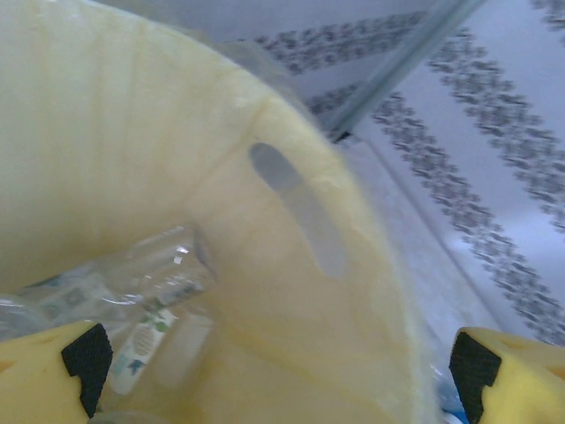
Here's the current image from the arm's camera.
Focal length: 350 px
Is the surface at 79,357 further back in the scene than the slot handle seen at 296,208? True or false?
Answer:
False
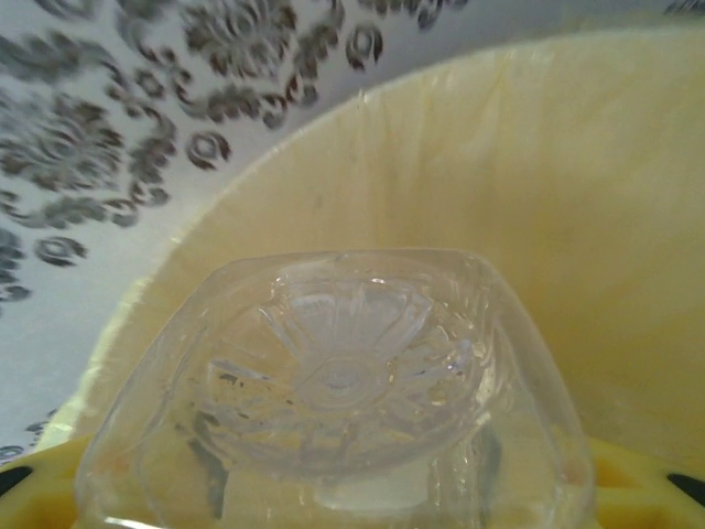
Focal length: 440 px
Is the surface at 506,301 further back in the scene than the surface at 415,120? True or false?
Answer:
True
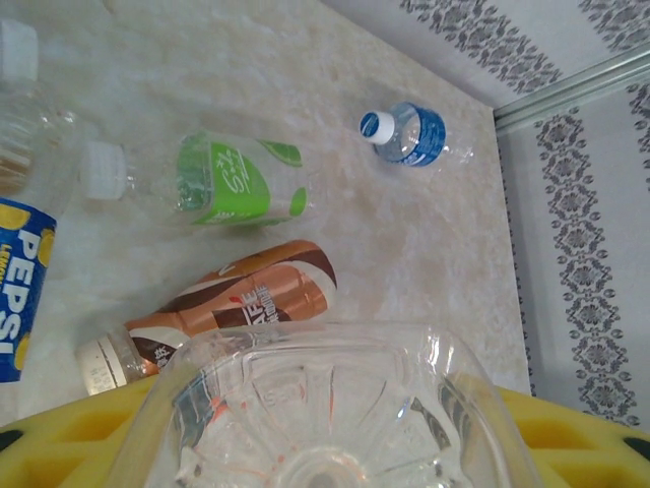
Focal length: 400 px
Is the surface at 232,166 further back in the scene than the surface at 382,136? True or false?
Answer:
False
